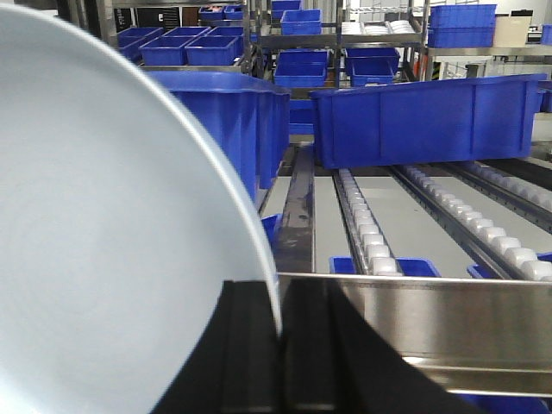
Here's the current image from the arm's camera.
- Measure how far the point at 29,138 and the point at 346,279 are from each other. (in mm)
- 244 mm.
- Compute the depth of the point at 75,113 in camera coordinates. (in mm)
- 124 mm.
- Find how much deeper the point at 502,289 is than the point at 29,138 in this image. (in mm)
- 173 mm.
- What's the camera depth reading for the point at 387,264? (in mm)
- 397 mm.
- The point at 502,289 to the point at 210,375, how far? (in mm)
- 294 mm.
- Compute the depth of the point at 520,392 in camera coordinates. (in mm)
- 322 mm.
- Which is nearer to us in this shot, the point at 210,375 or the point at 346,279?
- The point at 210,375.
